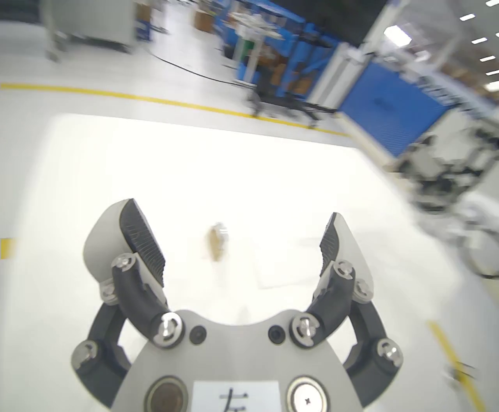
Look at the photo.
What would a ruler say the padlock is, lengthwise?
Answer: 0.061 m
